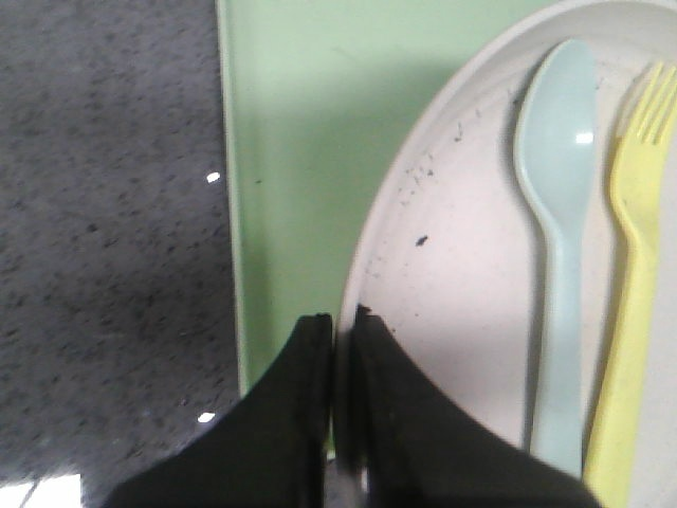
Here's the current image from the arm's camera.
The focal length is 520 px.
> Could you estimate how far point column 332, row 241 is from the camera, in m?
0.245
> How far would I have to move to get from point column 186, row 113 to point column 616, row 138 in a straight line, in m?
0.174
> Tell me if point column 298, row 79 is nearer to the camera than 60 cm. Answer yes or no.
yes
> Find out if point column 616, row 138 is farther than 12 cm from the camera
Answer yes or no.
yes
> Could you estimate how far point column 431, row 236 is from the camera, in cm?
15.1
